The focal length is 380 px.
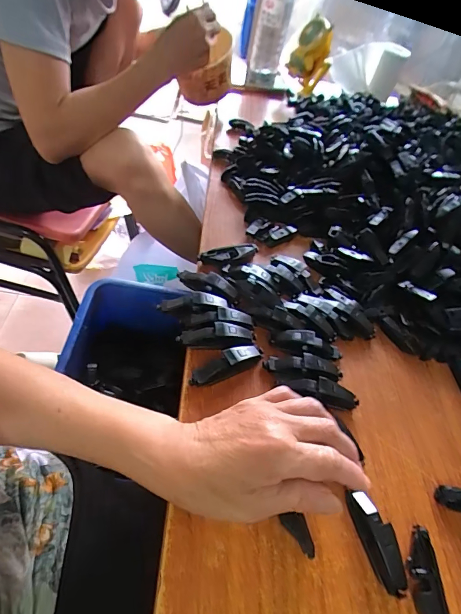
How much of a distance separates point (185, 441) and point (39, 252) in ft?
2.137

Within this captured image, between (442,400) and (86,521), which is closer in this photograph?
(86,521)

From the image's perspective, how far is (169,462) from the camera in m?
0.263

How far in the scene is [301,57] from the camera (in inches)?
34.91

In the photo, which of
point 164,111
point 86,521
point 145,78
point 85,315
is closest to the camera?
point 86,521

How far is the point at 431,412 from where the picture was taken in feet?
1.309

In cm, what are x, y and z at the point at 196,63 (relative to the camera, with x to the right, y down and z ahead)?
(-5.9, -41.4, 65.5)

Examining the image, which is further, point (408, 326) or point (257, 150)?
point (257, 150)

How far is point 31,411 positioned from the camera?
29.5cm

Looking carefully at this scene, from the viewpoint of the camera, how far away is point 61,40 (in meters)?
0.487

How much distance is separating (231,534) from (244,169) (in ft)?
1.716

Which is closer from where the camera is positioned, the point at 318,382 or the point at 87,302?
the point at 318,382

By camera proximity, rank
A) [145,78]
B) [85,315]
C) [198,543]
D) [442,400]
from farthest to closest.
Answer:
1. [85,315]
2. [145,78]
3. [442,400]
4. [198,543]

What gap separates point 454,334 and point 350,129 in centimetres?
39.8

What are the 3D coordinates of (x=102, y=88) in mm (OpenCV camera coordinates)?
(-185, -316, 554)

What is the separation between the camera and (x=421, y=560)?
11.53 inches

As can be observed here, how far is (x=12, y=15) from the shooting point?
526 mm

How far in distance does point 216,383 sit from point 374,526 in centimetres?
17.6

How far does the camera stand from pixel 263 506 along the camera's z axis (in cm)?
25.9

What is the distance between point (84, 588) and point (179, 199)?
0.523 metres

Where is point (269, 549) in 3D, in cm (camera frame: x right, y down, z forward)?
(3.0, 18.4, 28.9)

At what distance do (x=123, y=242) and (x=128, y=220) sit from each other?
12.77 inches

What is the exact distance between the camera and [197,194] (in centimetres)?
84.4
